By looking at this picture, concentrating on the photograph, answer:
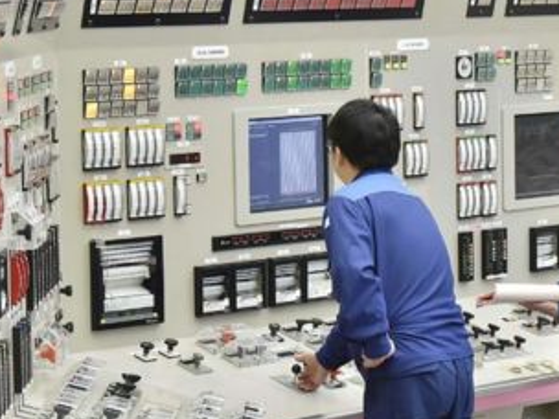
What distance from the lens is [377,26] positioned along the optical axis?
557 cm

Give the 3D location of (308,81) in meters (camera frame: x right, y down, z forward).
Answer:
(0.09, -0.43, 5.45)

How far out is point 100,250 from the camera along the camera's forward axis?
16.6 feet

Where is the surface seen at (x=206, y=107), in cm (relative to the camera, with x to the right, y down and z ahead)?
(-23, -33, 526)

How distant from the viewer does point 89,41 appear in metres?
5.01

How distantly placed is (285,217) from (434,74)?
0.77 meters

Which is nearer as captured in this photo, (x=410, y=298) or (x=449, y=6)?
(x=410, y=298)

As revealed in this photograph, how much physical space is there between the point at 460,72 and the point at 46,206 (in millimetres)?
1743

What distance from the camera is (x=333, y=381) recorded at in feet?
16.1

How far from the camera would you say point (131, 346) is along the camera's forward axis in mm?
5180

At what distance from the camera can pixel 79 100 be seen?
500 cm

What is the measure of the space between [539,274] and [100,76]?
6.33 ft

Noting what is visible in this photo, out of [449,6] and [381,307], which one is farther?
[449,6]

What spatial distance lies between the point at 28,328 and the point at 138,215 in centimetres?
87

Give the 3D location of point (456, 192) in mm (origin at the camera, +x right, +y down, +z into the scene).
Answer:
(632, -62, 5794)

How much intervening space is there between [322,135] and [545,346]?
1029 mm

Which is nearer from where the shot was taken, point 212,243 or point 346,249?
point 346,249

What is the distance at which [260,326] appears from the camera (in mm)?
5442

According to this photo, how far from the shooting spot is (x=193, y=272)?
5.28 metres

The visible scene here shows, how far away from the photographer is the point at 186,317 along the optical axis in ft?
17.4

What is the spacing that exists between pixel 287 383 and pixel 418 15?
59.1 inches
